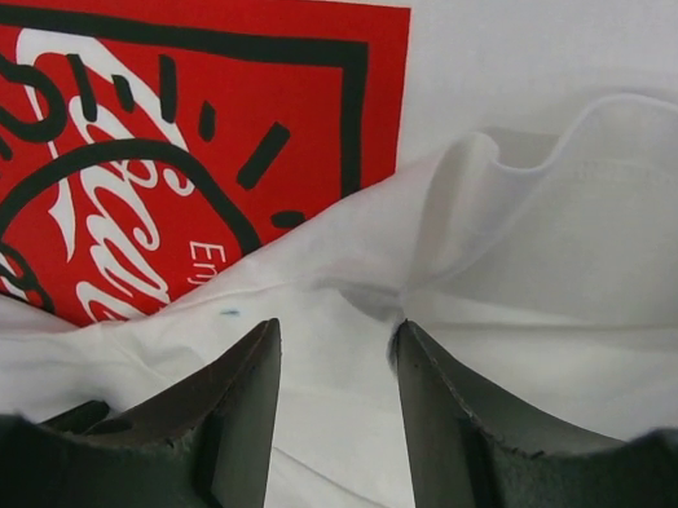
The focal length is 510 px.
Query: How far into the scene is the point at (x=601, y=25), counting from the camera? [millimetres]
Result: 117 mm or so.
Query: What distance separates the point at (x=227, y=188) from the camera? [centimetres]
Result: Its depth is about 17.4 cm.
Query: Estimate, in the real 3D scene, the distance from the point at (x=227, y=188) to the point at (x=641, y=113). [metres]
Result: Roughly 0.123 m.
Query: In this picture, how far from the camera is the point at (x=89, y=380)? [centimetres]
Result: The camera is 26.2 cm from the point at (x=89, y=380).
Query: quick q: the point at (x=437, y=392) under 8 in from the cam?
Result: yes
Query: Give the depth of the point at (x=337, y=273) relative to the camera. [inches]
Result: That's 6.5 in.
